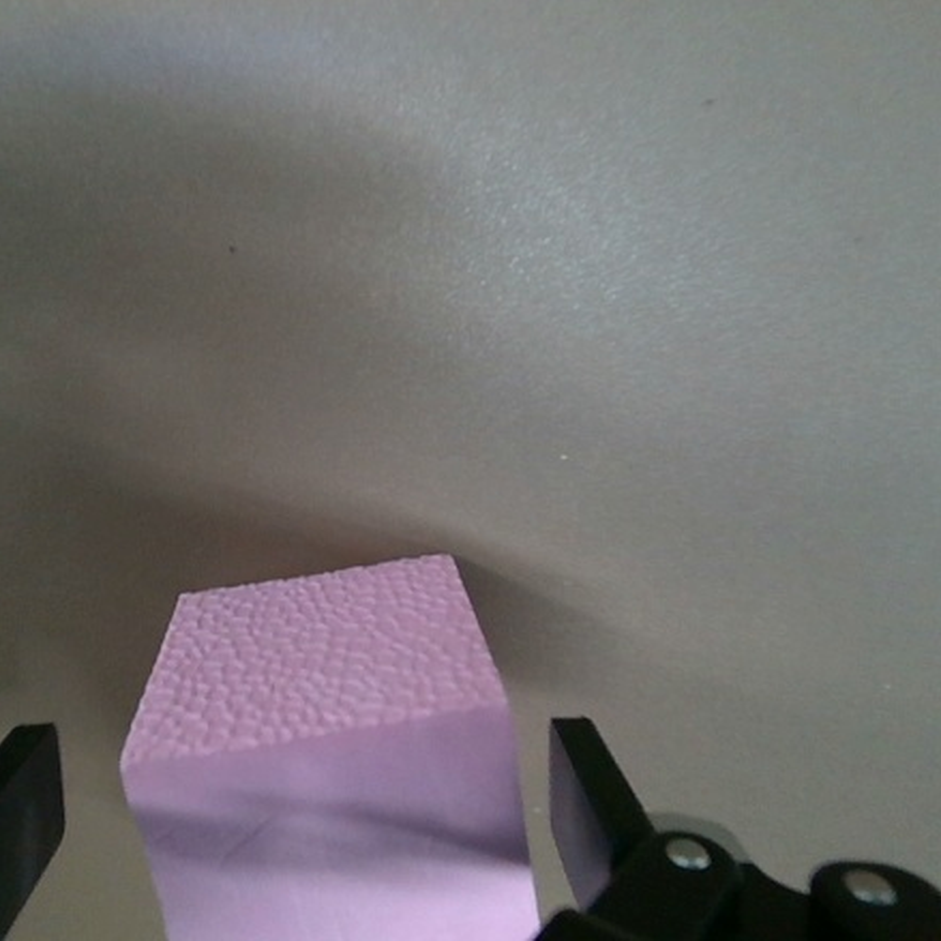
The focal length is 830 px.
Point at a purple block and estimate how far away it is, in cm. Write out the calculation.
Location: (322, 785)
Edges: (127, 792), (514, 743)
Size in pixels = √((514 - 127)² + (792 - 743)²) = 390 px
Real size ≈ 5.8 cm
Depth = focal length · real size / size in pixels = 830 · 5.8 / 390 = 12.3 cm
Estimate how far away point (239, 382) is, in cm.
16.4
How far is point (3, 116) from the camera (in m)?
0.149
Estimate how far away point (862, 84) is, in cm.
15.1
